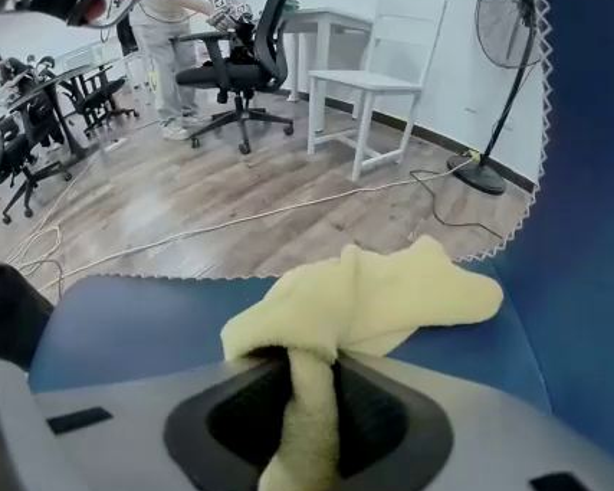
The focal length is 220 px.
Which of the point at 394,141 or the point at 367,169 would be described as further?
the point at 394,141

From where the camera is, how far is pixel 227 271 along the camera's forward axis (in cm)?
64.0

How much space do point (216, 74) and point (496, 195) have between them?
1641 millimetres

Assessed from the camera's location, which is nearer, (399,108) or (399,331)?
(399,331)

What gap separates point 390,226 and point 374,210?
0.10 metres

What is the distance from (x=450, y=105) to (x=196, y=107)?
1.88m

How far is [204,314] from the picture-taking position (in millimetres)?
126

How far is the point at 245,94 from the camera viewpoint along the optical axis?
1.08m

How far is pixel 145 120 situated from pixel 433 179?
2509 millimetres

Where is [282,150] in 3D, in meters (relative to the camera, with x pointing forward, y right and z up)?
(1.157, -0.141, 0.535)

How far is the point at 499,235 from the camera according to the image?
76.9cm

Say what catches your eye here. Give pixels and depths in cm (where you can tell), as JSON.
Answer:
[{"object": "blue seat", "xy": [130, 308], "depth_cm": 12.4}, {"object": "cloth", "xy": [354, 303]}]

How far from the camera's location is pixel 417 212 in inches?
33.17

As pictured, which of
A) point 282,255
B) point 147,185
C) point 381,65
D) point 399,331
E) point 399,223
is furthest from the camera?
point 381,65

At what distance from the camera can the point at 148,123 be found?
1.60 m

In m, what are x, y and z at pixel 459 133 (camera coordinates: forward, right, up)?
(1.200, 1.055, 0.779)

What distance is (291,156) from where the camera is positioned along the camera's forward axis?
1114 millimetres

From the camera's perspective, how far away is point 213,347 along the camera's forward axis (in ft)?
0.37
